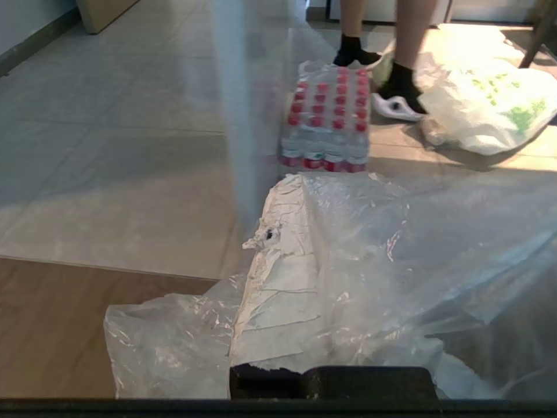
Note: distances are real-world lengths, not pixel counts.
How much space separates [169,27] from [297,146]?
1.508 metres

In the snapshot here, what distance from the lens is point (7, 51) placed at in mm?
1717

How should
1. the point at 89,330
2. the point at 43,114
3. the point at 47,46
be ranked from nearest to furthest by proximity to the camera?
the point at 89,330
the point at 43,114
the point at 47,46

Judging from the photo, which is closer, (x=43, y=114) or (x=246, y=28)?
(x=246, y=28)

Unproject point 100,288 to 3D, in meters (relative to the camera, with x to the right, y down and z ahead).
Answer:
(-0.430, 0.192, 0.897)

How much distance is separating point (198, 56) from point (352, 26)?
2.483 feet

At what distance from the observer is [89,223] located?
41.28 inches

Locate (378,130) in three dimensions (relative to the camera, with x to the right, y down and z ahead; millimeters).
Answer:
(370, -292, 1396)

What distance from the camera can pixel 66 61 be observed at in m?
1.796

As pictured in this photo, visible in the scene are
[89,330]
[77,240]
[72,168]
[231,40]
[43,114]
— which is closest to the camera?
[231,40]

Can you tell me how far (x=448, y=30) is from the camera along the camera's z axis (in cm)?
212.6

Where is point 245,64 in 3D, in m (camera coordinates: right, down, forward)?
(-0.049, -0.212, 0.550)

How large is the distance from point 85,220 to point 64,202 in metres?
0.114

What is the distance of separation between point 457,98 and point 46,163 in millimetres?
1374

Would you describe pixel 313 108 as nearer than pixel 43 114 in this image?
Yes

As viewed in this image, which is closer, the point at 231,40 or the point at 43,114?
the point at 231,40

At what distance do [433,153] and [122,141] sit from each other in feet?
3.589

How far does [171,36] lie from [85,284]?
5.223 ft

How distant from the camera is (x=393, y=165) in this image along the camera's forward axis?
124.1 cm

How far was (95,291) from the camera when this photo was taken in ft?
2.935

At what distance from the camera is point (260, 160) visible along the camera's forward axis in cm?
74.3

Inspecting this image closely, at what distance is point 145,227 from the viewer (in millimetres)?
1038

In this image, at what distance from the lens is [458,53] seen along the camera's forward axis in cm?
189.8
